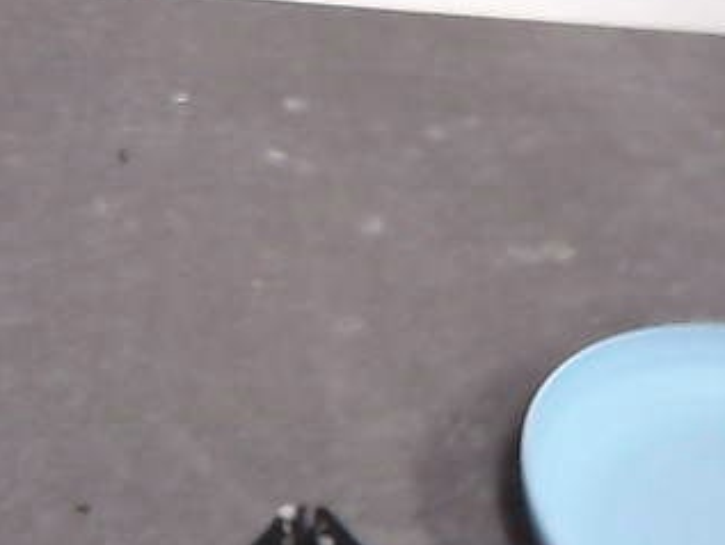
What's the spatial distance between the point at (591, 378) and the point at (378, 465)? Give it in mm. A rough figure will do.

approx. 88mm

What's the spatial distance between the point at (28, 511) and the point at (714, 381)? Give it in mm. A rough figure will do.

approx. 246mm

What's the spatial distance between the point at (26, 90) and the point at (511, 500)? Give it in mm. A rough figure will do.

approx. 360mm

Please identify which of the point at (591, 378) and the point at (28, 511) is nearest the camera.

the point at (28, 511)

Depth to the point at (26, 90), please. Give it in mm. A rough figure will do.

approx. 551mm

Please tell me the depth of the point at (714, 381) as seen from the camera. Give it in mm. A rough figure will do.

approx. 387mm

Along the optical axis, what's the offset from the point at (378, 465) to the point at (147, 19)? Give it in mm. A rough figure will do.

approx. 344mm

